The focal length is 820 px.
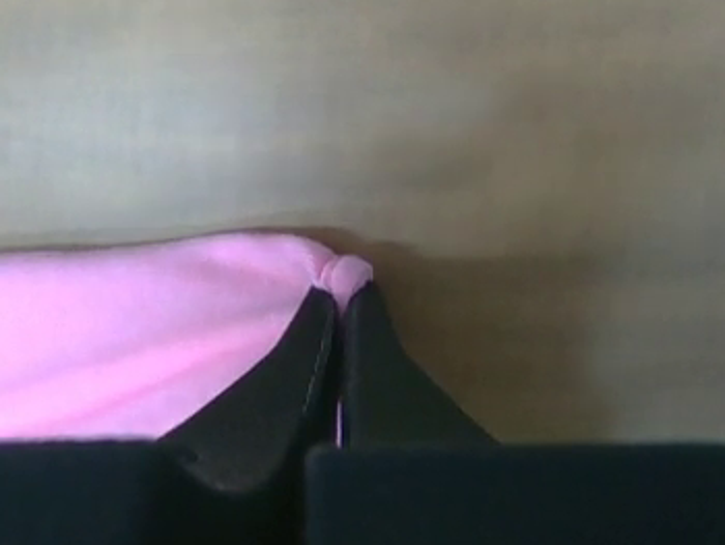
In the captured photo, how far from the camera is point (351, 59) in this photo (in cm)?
15.2

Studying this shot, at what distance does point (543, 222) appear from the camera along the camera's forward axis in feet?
0.497

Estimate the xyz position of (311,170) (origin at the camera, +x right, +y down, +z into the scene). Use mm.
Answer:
(-10, -20, 159)

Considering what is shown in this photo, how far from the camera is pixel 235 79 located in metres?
0.158

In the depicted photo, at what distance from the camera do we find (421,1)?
147 mm

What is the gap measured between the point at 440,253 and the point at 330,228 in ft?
0.072

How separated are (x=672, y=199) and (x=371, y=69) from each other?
0.197 ft

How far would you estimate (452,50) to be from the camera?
0.486ft

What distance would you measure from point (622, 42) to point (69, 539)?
133 millimetres

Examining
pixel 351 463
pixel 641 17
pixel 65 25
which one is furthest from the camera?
pixel 65 25

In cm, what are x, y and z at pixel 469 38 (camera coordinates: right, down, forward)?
(2.0, -4.3, 14.7)

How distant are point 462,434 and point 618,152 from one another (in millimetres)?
81

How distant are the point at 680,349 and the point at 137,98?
0.115m

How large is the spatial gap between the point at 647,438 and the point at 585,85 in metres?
0.067

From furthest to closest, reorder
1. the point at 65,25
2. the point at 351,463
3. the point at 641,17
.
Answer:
the point at 65,25
the point at 641,17
the point at 351,463

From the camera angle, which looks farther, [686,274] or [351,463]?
[686,274]

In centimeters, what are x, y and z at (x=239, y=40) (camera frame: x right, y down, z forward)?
(-2.4, -4.5, 15.6)

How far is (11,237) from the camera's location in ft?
0.575

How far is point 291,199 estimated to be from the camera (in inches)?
6.33

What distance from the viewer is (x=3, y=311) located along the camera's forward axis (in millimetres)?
174

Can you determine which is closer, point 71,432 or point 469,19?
point 469,19

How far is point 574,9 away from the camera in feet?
0.466
